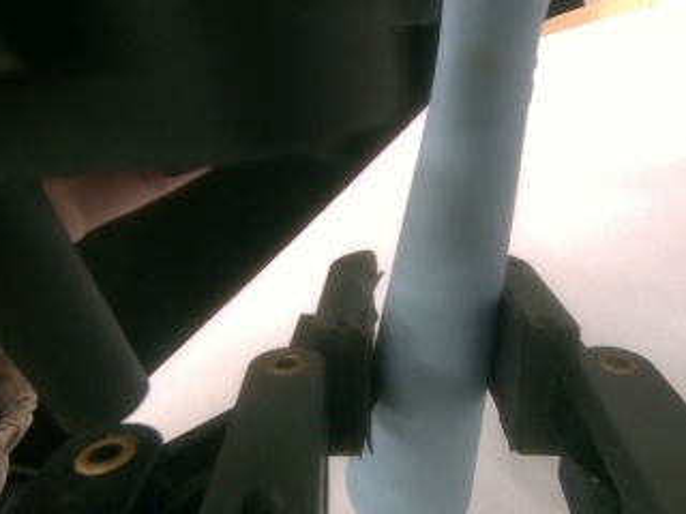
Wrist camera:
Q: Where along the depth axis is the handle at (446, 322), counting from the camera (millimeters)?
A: Around 80 mm.
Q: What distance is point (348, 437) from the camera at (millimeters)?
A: It's roughly 77 mm from the lens.
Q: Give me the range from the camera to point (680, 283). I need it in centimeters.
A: Estimated at 15.5 cm.
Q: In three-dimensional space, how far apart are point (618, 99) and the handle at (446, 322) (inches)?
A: Straight line: 10.0 in.
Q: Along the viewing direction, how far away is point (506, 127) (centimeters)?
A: Around 7.7 cm.
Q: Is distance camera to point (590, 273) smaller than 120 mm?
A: no
